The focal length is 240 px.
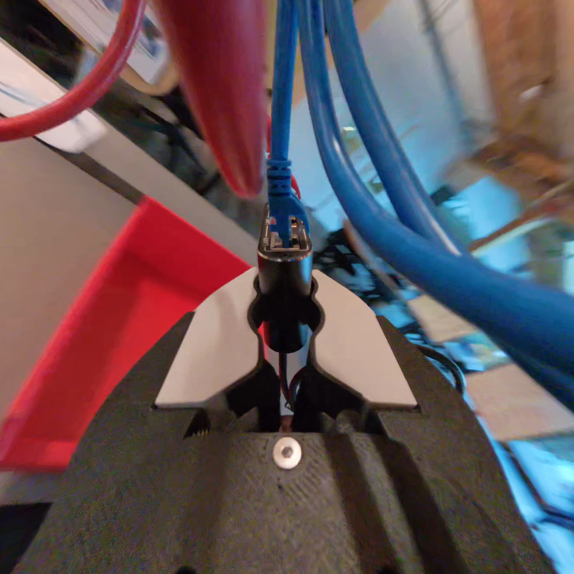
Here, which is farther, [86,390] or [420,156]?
[420,156]

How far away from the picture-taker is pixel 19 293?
0.830 ft

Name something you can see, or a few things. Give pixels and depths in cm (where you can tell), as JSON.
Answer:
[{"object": "small black box-shaped network switch", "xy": [284, 273], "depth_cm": 9.4}, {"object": "thin red ethernet cord", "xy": [77, 99]}, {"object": "moulded plug", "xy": [281, 198], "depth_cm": 9.1}]

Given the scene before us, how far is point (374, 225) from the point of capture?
0.052 metres

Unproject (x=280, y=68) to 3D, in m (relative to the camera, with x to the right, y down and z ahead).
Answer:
(-0.002, -0.067, 0.074)

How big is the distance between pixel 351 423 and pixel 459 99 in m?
5.482

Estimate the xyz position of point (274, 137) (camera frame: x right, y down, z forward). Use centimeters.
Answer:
(-0.4, -5.2, 8.5)

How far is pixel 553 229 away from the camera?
4066 millimetres

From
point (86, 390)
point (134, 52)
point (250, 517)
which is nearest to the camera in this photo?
point (250, 517)

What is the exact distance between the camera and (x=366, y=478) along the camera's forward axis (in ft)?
0.152

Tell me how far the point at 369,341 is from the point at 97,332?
0.328 m

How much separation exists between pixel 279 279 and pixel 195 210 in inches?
22.36

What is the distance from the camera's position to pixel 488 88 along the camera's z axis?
3470 mm

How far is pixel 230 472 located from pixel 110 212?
1.553 ft

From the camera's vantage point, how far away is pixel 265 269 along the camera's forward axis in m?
0.094

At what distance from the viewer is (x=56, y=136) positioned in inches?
15.19

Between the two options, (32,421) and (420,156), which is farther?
(420,156)

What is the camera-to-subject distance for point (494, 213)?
16.322 feet
